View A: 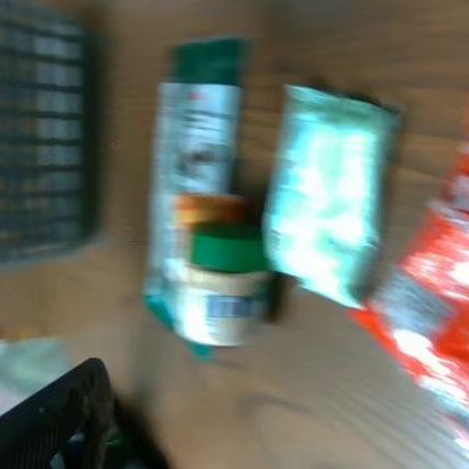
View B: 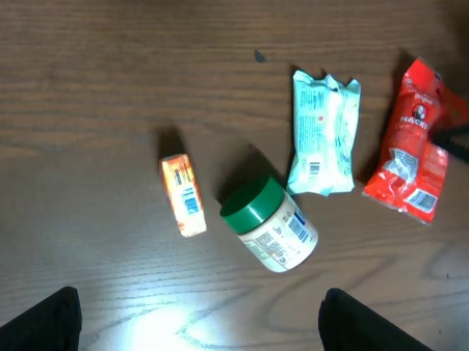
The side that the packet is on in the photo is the right.
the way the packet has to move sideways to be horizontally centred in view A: left.
